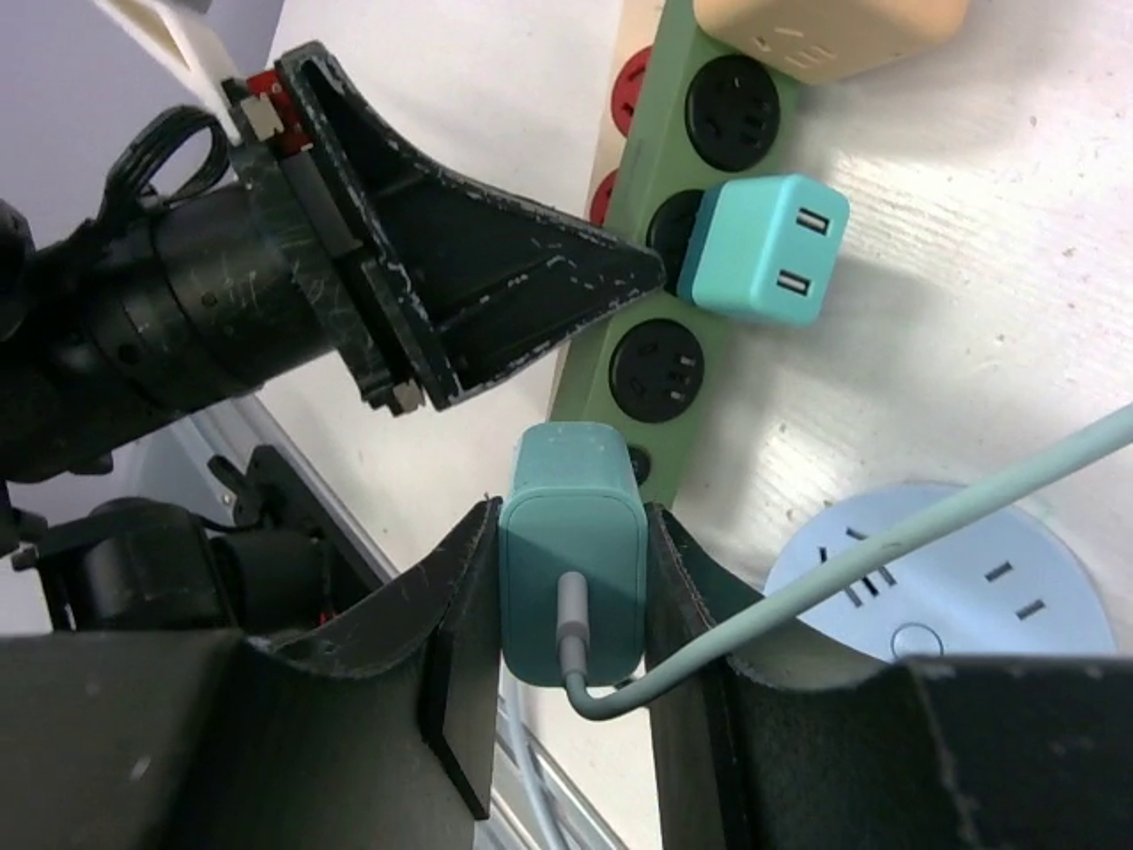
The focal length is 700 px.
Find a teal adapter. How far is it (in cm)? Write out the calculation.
Position in the image: (765, 243)
Edge pixels: (743, 320), (784, 175)
Apparent size = sqrt((784 - 743)**2 + (320 - 175)**2) = 151 px
Actual size ~ 4.1 cm
Depth = focal length * actual size / apparent size = 700 * 4.1 / 151 = 19.0 cm
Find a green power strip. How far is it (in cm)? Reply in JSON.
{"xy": [662, 163], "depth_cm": 22.0}
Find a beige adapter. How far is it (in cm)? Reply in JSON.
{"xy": [811, 39], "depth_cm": 19.8}
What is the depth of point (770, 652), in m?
0.073
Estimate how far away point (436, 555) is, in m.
0.112
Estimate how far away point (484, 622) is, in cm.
10.9
